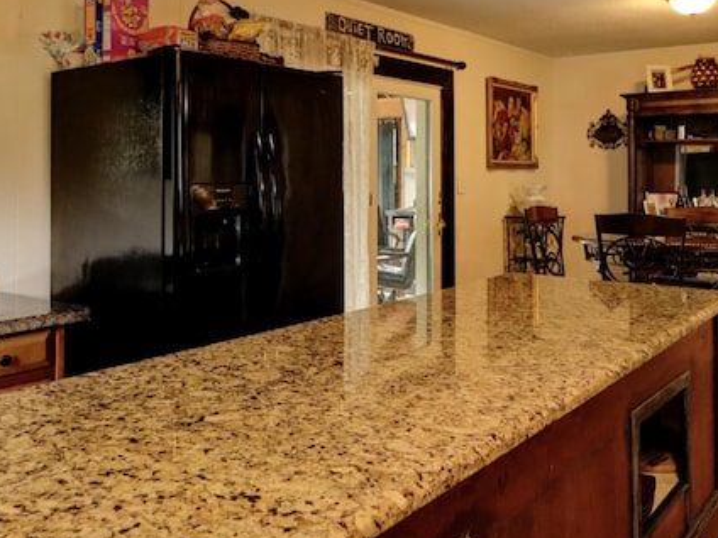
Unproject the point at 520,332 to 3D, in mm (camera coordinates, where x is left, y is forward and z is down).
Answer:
(-307, 1490, 121)

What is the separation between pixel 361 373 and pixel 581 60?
5923 millimetres

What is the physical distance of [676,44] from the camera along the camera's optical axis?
19.8ft

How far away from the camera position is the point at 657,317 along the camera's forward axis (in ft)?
5.33

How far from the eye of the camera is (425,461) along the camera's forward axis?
0.80 m

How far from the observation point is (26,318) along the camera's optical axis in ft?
7.43

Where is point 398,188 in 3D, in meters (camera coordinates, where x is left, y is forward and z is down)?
(-0.25, 4.99, -0.52)

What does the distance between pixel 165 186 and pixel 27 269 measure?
0.76m

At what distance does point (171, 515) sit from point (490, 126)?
540 centimetres

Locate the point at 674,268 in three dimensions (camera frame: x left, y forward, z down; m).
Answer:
(-1.61, 4.04, 0.00)

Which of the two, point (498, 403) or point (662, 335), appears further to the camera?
point (662, 335)

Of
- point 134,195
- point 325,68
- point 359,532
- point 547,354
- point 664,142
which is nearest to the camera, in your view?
point 359,532

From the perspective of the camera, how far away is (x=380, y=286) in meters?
5.00

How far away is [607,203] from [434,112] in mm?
2068

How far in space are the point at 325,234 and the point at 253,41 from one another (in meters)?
0.83

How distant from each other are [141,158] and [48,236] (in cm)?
63

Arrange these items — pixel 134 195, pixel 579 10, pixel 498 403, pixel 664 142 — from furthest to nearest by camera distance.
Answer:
pixel 664 142 → pixel 579 10 → pixel 134 195 → pixel 498 403

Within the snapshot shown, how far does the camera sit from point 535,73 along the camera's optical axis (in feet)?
20.9

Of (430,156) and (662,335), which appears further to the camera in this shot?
(430,156)

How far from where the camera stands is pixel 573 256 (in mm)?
6629

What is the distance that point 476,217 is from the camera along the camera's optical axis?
572 centimetres

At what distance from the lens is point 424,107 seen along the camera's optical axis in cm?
513
